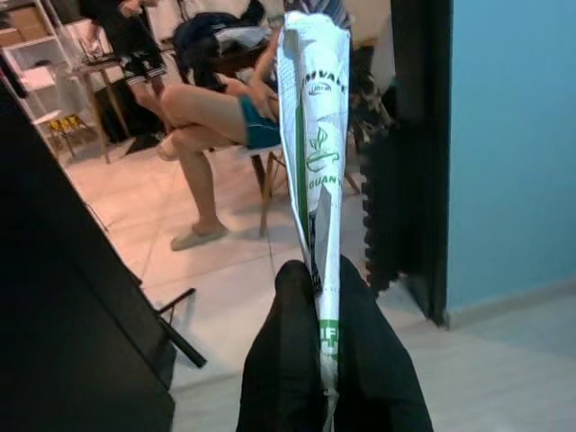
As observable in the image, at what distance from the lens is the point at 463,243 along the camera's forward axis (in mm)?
870

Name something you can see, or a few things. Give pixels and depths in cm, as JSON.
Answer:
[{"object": "folded wrapper", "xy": [313, 117], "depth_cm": 10.9}]

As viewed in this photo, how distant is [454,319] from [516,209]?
353 millimetres

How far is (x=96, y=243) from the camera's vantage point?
0.85 metres

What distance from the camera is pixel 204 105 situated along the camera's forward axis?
1.23 meters

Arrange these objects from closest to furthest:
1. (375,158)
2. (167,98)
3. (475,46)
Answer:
(475,46), (375,158), (167,98)

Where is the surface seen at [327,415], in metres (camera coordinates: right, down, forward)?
(0.006, 0.036, 0.066)

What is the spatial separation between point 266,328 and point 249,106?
1.26m

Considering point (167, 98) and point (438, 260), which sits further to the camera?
point (167, 98)

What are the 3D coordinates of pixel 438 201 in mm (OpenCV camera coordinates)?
(324, -33, 809)

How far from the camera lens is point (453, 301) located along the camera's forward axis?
3.206ft

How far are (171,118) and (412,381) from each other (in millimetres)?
1360

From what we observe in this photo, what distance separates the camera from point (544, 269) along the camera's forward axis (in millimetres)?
958

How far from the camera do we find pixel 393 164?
892 millimetres

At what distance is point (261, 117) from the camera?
1.27 meters

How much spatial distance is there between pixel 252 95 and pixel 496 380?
1.09 meters

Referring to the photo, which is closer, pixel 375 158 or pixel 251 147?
pixel 375 158

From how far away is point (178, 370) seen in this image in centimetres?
108.6
